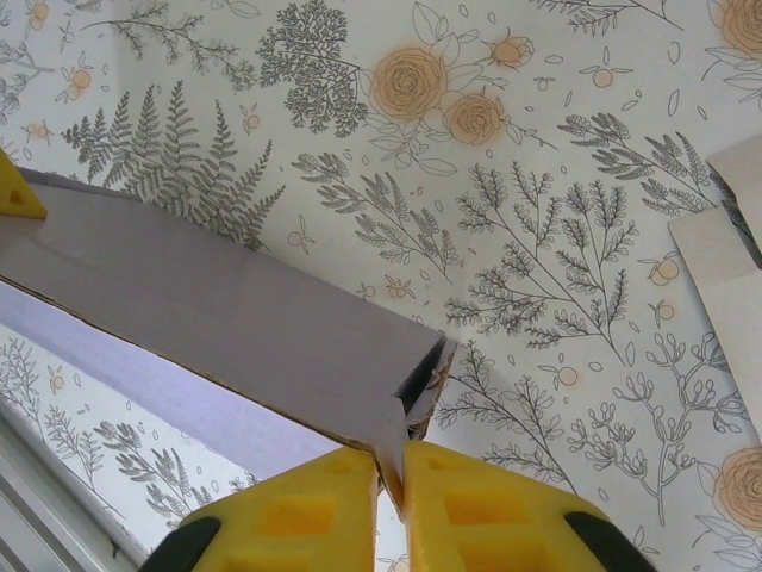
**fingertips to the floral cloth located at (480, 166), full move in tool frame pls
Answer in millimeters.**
The fingertips will meet the floral cloth located at (480, 166) after a gripper-frame move of 50 millimeters right, 26 millimeters up and 174 millimeters forward.

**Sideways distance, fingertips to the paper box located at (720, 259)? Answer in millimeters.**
151 millimeters right to line up with the paper box located at (720, 259).

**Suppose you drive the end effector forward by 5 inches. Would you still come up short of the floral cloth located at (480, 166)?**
Yes.

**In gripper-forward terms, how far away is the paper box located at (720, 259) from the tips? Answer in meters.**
About 0.12 meters.

